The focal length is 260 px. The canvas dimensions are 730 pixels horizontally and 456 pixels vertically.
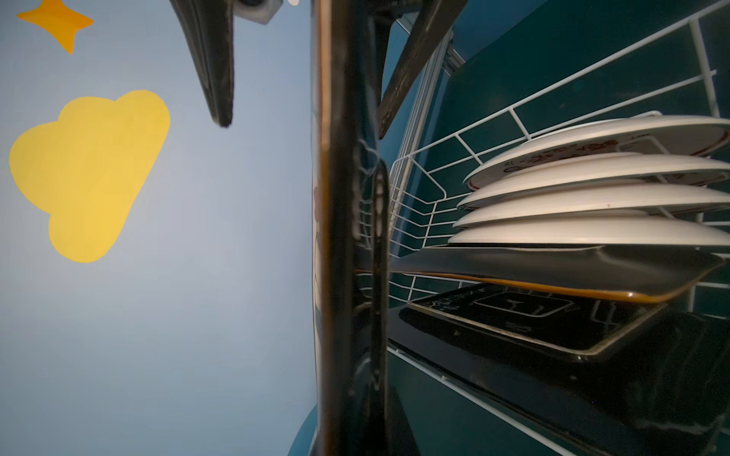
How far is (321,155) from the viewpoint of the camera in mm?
61

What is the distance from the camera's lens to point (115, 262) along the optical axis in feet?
1.195

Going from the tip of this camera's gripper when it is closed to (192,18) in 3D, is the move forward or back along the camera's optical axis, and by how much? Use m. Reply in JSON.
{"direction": "back", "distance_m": 0.025}

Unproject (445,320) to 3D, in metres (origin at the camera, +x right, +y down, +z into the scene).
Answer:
(0.067, 0.050, 0.201)

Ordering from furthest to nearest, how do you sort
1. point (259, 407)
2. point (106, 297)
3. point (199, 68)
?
point (259, 407)
point (106, 297)
point (199, 68)

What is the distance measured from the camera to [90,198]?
0.353 meters

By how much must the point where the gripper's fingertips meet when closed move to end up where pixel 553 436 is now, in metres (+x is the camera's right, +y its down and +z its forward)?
(0.083, 0.022, 0.014)

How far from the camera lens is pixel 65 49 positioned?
346 mm

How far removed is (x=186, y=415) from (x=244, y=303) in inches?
7.07

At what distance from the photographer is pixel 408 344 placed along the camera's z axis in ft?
0.631

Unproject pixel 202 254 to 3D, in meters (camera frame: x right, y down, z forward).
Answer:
(-0.256, 0.005, 0.416)

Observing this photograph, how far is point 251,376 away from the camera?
1.482ft

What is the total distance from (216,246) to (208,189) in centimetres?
8.9

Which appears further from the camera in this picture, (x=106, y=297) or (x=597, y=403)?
(x=106, y=297)

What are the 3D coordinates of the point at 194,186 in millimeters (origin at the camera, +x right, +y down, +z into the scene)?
(-266, -98, 412)

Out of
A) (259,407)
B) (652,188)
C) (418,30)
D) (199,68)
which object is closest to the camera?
(199,68)

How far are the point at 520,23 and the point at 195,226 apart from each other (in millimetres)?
731

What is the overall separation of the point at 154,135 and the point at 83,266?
0.198m

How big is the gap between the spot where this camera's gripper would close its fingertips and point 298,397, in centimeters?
46.2

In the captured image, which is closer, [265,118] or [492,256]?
[492,256]

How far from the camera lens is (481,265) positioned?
175 millimetres

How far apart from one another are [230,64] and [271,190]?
0.408 m

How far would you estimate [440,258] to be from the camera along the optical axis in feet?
0.691

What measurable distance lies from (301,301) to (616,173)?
17.90 inches

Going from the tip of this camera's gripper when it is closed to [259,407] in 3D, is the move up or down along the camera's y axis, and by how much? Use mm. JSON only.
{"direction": "down", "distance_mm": 208}

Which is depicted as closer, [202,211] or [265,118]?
[202,211]

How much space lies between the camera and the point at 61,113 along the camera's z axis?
342mm
